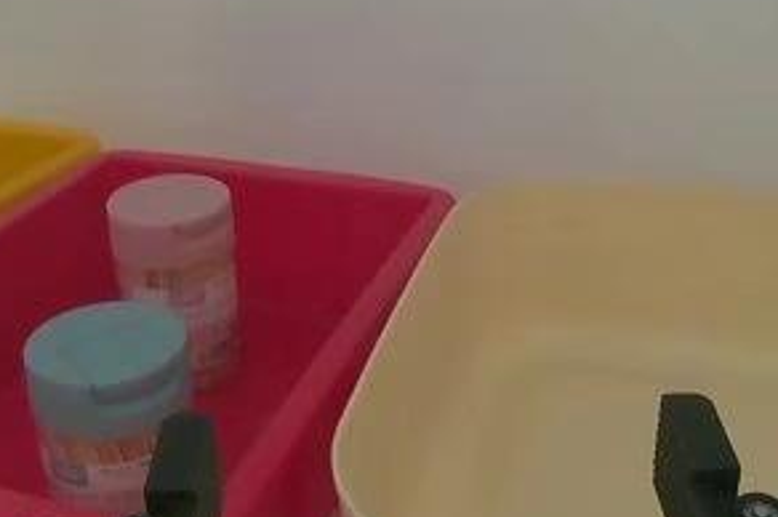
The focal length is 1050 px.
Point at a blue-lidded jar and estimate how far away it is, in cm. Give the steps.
Position in the image: (110, 361)
Edge pixels: (30, 407), (187, 407)
Apparent span = 187 − 30 = 157 px
Actual span ≈ 4.6 cm
Distance = focal length × actual span / apparent span = 1050 × 4.6 / 157 = 30.8 cm
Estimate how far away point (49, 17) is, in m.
0.569
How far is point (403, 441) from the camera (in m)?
0.362
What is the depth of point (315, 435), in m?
0.322
